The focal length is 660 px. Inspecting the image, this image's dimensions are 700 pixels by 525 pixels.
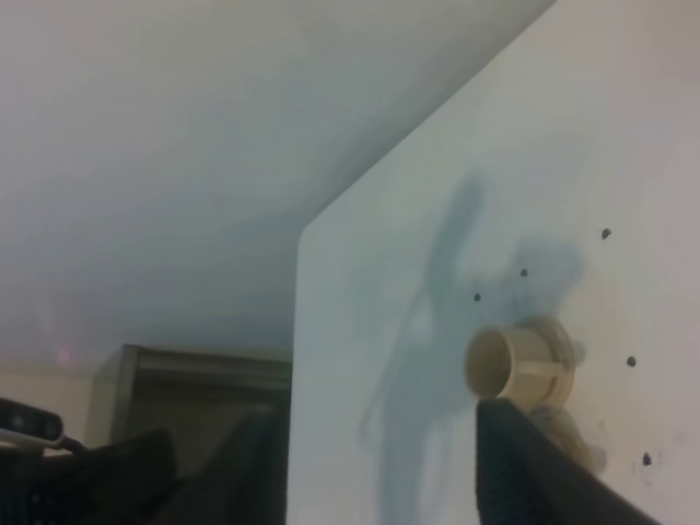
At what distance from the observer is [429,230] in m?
0.642

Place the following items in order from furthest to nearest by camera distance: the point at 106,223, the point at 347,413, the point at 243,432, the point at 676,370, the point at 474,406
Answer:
the point at 106,223 > the point at 347,413 > the point at 474,406 > the point at 676,370 > the point at 243,432

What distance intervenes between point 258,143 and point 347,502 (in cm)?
41.3

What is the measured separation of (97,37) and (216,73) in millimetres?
111

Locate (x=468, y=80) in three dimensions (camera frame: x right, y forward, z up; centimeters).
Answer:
(12.2, 66.8, 18.8)

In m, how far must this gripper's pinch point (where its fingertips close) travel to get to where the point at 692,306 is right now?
0.313

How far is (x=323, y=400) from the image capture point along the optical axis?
2.671ft

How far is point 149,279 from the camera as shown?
1.105 meters

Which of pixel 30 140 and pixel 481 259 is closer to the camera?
pixel 481 259

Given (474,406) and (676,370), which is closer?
(676,370)

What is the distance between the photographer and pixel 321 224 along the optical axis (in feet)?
3.026

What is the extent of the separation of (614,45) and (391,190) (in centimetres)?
31.7

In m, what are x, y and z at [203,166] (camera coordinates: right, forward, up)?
(-0.177, 0.810, 0.123)

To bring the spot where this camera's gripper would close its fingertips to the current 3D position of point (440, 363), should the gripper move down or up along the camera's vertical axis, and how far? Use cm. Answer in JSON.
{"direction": "down", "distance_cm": 5.5}

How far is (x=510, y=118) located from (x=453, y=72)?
12.7 cm

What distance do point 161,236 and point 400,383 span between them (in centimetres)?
48.8

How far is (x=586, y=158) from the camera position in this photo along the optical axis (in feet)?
1.517

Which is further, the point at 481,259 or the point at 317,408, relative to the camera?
the point at 317,408

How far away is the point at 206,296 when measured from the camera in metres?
1.181

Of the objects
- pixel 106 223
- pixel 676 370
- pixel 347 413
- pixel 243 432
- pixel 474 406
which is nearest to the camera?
pixel 243 432

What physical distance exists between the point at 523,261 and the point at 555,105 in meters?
0.120

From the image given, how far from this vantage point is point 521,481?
9.1cm

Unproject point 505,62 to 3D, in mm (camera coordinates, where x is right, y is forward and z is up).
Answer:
(136, 571, 176)

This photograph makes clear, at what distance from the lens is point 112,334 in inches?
52.72

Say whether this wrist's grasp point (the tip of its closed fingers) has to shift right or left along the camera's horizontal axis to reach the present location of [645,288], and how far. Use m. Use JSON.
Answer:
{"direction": "right", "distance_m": 0.174}

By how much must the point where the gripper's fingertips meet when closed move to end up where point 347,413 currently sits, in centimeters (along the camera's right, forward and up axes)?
(-0.5, 62.8, -13.6)

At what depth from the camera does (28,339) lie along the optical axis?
136.0 centimetres
